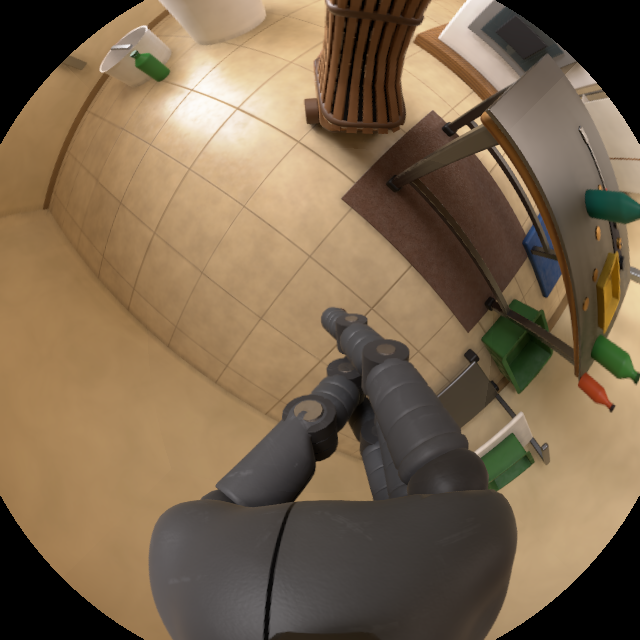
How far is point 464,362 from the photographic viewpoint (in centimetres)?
127.9

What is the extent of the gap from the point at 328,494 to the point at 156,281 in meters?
1.778

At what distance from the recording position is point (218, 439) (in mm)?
1032

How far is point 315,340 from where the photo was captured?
120.7cm

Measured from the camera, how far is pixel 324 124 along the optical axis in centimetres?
68.5

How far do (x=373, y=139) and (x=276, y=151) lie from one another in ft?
1.562

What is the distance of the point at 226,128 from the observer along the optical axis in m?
0.754

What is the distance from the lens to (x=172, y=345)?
4.049ft

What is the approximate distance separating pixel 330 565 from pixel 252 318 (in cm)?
120.2

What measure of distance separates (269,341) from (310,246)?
566 millimetres

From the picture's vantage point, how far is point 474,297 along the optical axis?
1.086 m

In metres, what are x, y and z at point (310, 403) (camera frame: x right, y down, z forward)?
(-0.004, 0.033, 0.082)

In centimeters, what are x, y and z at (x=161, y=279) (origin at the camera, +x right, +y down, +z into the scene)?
(-94.9, -24.2, 106.4)

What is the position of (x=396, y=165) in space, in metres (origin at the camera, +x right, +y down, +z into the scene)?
(0.370, -0.746, 0.835)

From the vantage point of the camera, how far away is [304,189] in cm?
90.8

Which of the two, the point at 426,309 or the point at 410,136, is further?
the point at 426,309

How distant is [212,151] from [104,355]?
125.9 cm

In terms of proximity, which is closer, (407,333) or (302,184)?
(302,184)

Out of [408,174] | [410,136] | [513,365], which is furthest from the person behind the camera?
[513,365]

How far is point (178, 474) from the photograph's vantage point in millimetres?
706

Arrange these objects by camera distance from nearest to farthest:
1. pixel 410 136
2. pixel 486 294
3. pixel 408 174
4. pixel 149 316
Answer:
pixel 408 174
pixel 410 136
pixel 486 294
pixel 149 316

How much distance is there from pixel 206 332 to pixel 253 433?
0.703 meters

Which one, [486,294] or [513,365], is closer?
[486,294]
